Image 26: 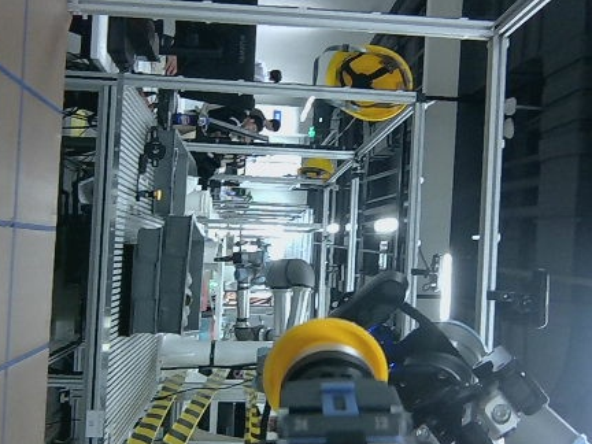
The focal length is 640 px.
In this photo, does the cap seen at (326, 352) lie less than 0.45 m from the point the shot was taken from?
Yes.

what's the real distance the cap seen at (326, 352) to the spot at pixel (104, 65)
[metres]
2.02

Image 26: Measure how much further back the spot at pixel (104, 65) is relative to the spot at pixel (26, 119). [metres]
0.89

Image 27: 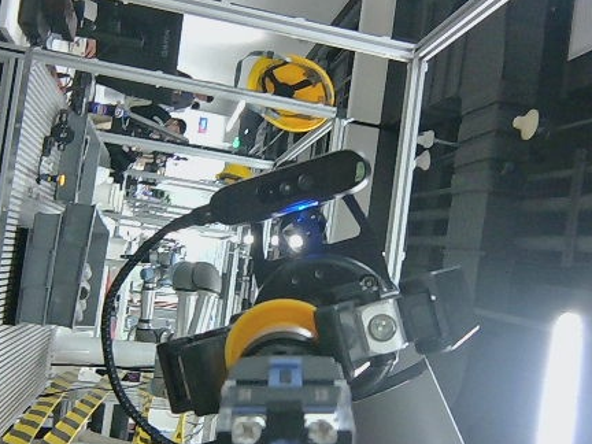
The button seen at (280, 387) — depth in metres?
0.23

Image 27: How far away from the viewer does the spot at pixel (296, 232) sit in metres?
0.36

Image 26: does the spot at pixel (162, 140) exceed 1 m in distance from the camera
Yes.

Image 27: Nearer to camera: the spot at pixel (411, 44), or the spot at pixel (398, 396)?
spot at pixel (398, 396)

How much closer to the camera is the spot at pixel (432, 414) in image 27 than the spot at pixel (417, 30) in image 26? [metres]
0.98

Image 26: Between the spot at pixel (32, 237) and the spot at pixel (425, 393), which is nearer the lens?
spot at pixel (425, 393)

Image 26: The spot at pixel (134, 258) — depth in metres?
2.06

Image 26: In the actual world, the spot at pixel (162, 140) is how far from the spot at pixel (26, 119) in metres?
1.41

